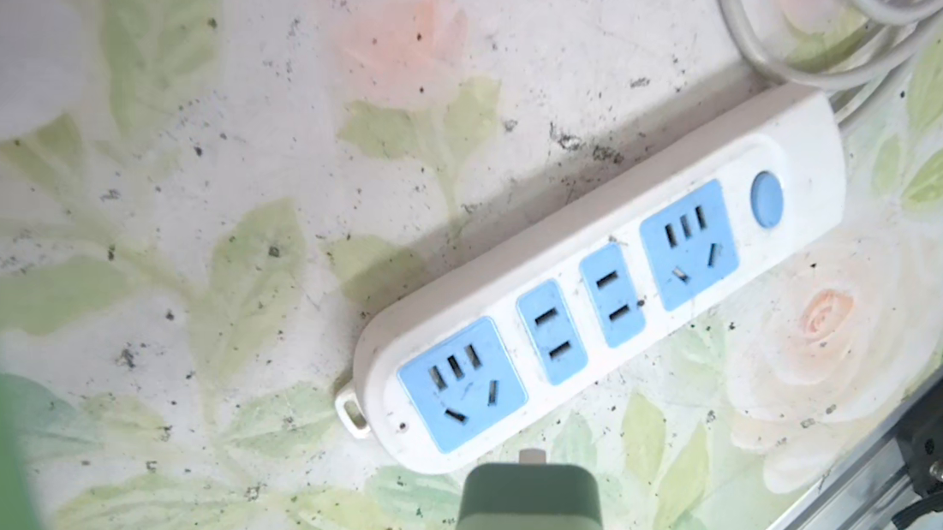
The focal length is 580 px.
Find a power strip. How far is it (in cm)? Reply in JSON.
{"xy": [498, 341], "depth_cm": 18.6}
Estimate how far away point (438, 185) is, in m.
0.20
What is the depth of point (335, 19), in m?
0.17
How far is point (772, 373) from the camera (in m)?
0.27
